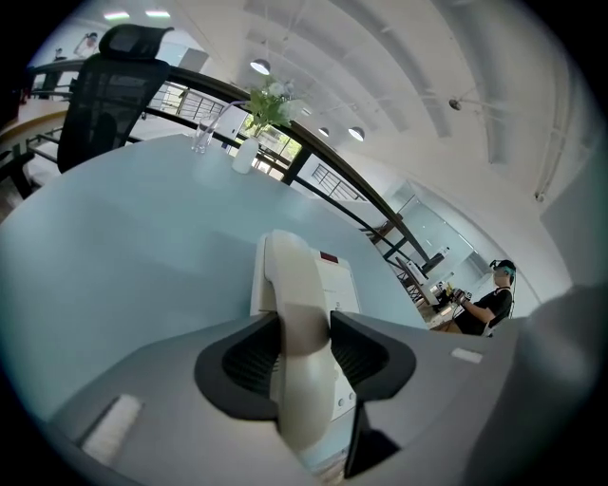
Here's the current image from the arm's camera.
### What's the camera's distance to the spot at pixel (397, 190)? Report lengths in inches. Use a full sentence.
The distance from the camera to the spot at pixel (397, 190) is 148.9 inches.

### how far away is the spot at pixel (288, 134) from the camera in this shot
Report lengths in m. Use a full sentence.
In camera coordinates, the spot at pixel (288, 134) has a depth of 0.587 meters.

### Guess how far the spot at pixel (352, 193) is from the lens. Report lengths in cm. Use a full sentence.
The distance from the camera to the spot at pixel (352, 193) is 475.2 centimeters.

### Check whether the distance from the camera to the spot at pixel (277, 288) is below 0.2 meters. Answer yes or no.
Yes

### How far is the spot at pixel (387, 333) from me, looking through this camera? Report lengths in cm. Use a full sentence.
From the viewpoint of this photo, the spot at pixel (387, 333) is 5.5 centimeters away.

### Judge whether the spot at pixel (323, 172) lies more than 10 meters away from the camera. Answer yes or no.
No

